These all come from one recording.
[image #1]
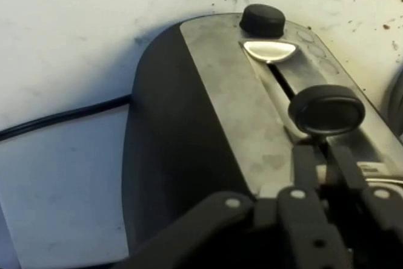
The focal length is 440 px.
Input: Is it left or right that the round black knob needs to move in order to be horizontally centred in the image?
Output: left
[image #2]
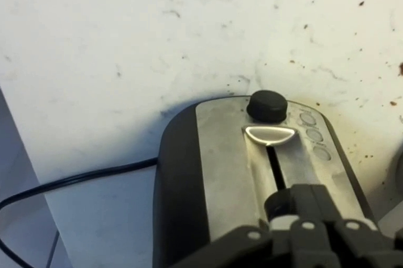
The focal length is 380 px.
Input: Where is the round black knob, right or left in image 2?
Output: right
